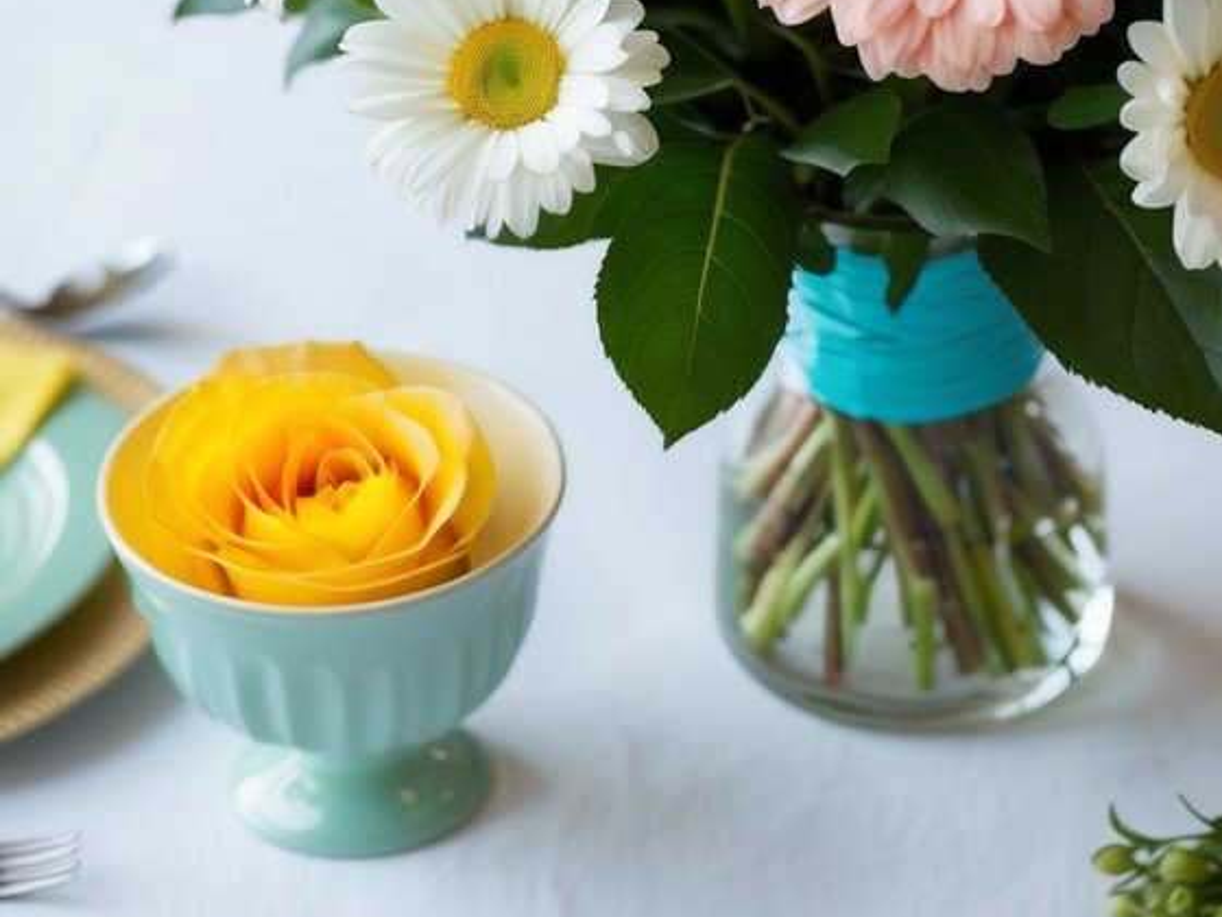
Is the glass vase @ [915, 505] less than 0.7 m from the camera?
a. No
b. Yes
a
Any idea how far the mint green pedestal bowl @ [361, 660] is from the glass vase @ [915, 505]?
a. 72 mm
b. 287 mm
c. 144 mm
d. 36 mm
c
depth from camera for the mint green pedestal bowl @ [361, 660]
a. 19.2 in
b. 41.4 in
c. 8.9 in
b
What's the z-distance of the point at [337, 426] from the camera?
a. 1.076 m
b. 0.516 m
a
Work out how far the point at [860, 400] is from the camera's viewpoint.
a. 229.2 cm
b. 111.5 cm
b
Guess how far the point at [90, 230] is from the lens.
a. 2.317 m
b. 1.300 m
b
